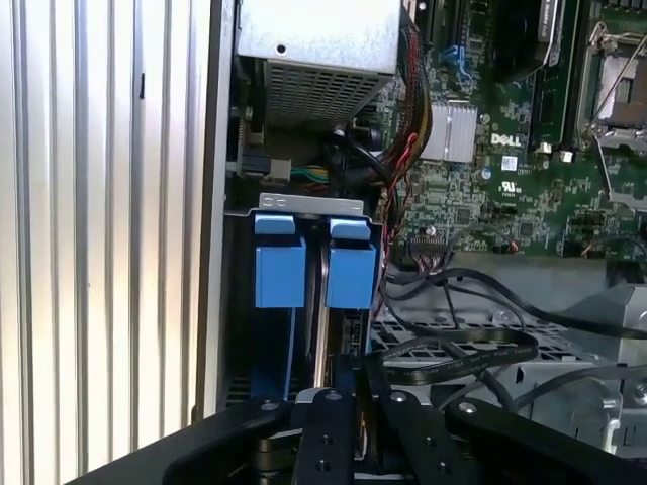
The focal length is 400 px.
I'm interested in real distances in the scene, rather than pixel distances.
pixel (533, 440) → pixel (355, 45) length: 14.1cm
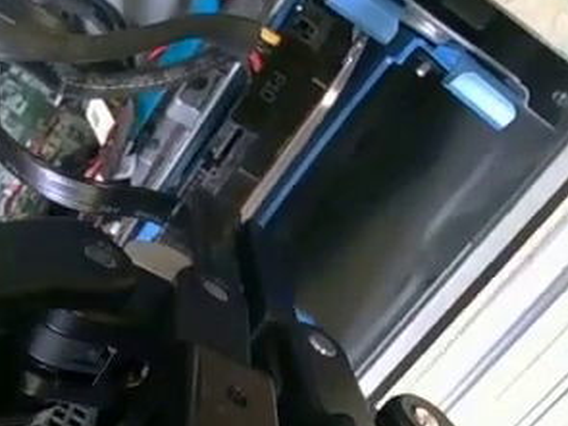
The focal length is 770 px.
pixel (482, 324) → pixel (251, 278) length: 24.3cm
